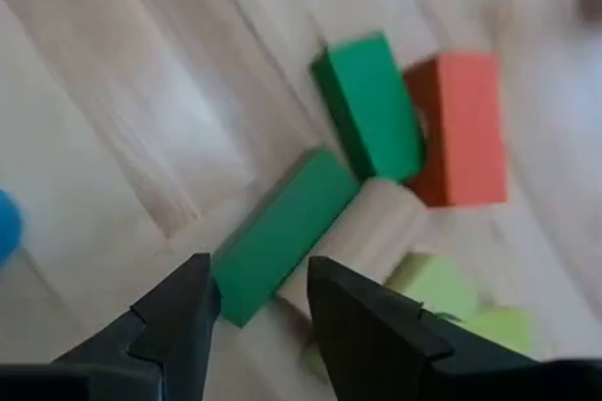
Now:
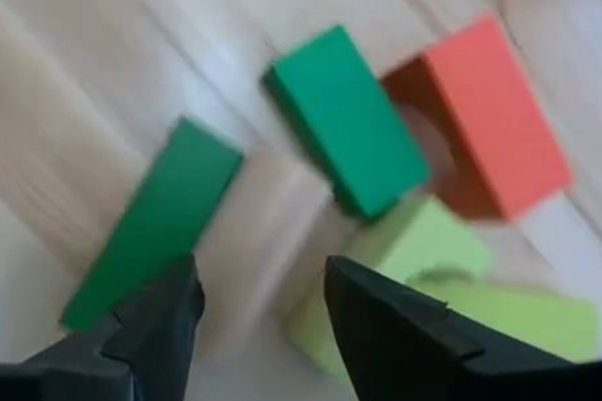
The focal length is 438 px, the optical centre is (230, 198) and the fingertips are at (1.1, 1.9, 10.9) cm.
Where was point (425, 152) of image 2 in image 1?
[422, 147]
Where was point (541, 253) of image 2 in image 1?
[483, 244]
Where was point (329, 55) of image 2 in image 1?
[371, 55]
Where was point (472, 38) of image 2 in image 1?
[469, 63]
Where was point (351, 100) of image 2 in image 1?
[381, 95]
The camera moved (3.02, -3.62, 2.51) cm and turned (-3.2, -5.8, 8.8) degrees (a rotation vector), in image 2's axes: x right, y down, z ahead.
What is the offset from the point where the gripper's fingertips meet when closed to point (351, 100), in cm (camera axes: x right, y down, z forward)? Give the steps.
In image 1: (381, 95)
Lens distortion: small
Corrected for the turn = (381, 95) rotated by (3.2, 5.8, -8.8) degrees = (415, 37)
Shift in x = 415 - 351 = 64 px
Pixels from centre = 415 - 230 = 185 px
Depth = (focal length * move right - pixels from centre * move ahead) / shift = (438 * 3.02 - 185 * 2.51) / 64 = (1322.76 - 464.35) / 64 = 858.41 / 64 = 13.4 cm
Right of the camera = (x - centre x) * depth / focal length = (351 - 230) * 13.4 / 438 = 3.7 cm
Down from the camera = (y - centre y) * depth / focal length = (100 - 198) * 13.4 / 438 = -3.0 cm
Offset = (right, down, depth) - fingertips = (3.7, -3.0, 13.4) - (1.1, 1.9, 10.9) = (2.6, -4.9, 2.5) cm
Between the fingers? no
